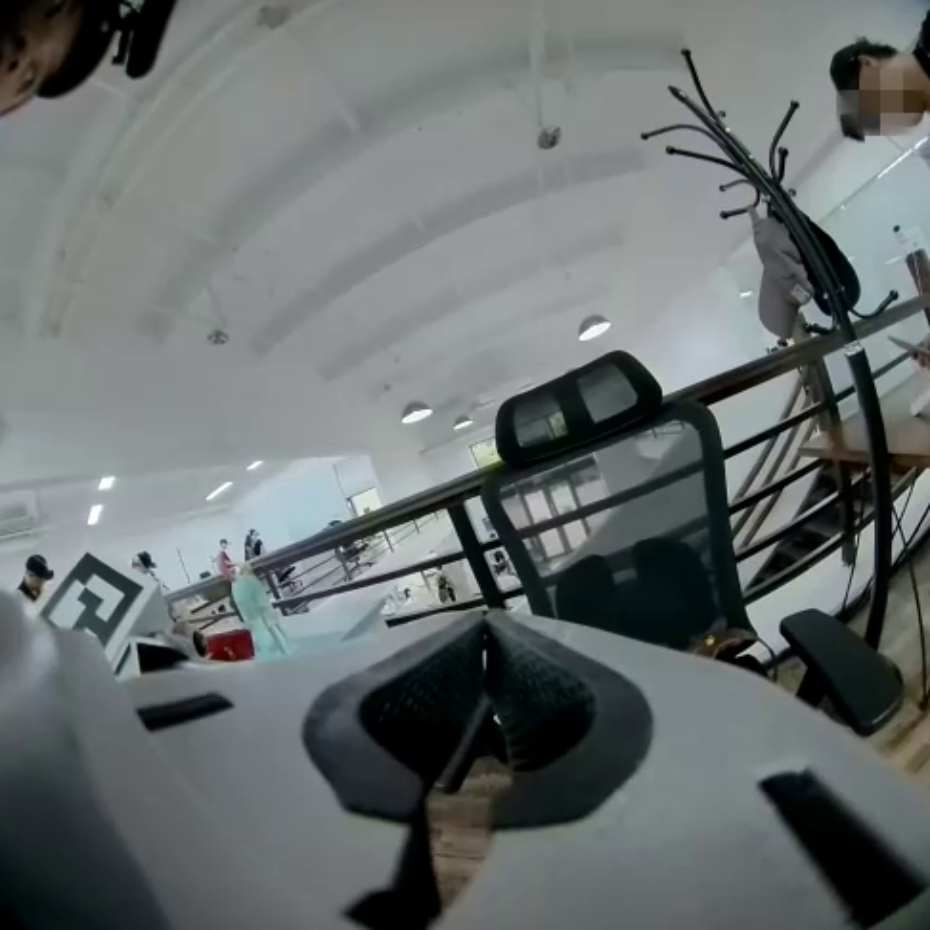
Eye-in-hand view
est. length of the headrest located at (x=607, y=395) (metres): 0.341
